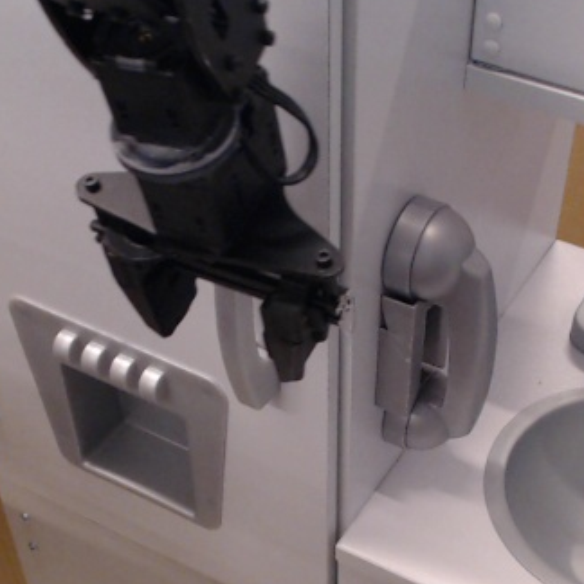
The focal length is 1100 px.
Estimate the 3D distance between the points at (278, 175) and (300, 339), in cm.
5.7
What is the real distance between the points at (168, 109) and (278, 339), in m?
0.099
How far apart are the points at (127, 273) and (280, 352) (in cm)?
6.3
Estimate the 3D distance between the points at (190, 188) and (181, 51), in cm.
4.7
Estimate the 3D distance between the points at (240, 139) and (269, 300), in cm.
6.2
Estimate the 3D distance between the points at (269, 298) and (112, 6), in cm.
13.6
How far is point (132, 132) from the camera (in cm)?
32.4
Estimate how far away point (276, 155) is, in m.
0.370
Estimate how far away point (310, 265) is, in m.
0.359
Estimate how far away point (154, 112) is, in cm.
31.3
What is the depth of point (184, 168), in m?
0.324
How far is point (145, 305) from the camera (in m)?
0.413
